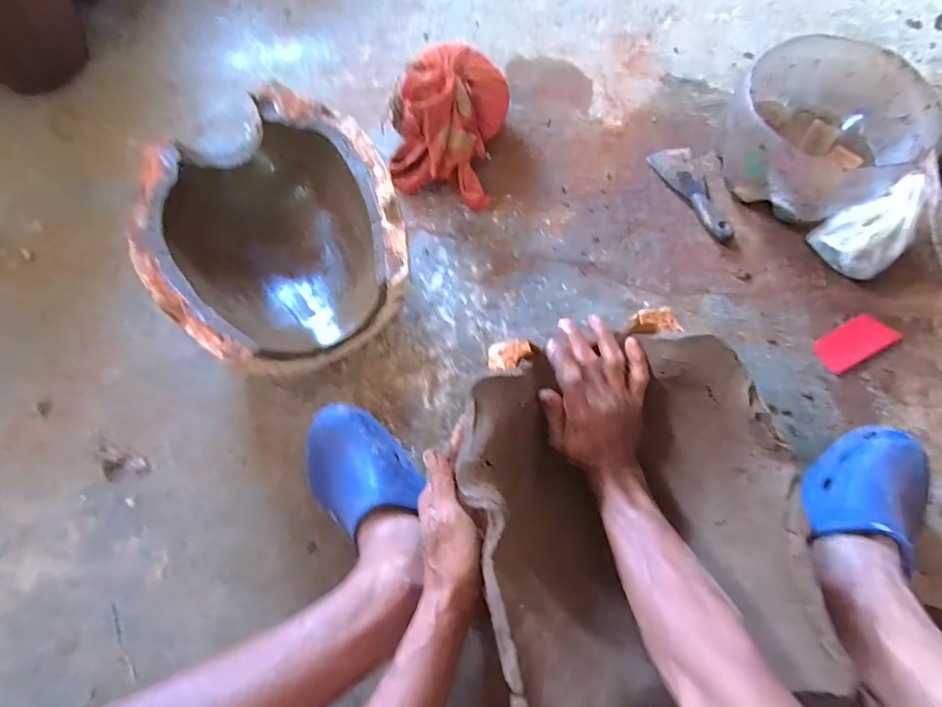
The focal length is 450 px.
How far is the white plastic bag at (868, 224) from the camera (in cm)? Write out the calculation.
Opposite edges: (811, 247), (926, 177)
Physical size ≈ 18.4 cm
Size in pixels = √((926 − 811)² + (247 − 177)²) = 135 px
Distance from the camera = focal length × physical size ÷ size in pixels = 450 × 18.4 ÷ 135 = 61.3 cm
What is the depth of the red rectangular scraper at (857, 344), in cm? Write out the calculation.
Opposite edges: (821, 362), (886, 325)
Physical size ≈ 9.9 cm
Size in pixels = √((886 − 821)² + (362 − 325)²) = 75 px
Distance from the camera = focal length × physical size ÷ size in pixels = 450 × 9.9 ÷ 75 = 59.4 cm
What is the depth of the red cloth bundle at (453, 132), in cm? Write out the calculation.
Opposite edges: (468, 45), (468, 208)
Physical size ≈ 24.2 cm
Size in pixels = 208 − 45 = 163 px
Distance from the camera = focal length × physical size ÷ size in pixels = 450 × 24.2 ÷ 163 = 66.8 cm
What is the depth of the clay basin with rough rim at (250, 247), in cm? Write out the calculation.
Opposite edges: (267, 84), (267, 376)
Physical size ≈ 38.0 cm
Size in pixels = 376 − 84 = 292 px
Distance from the camera = focal length × physical size ÷ size in pixels = 450 × 38.0 ÷ 292 = 58.6 cm
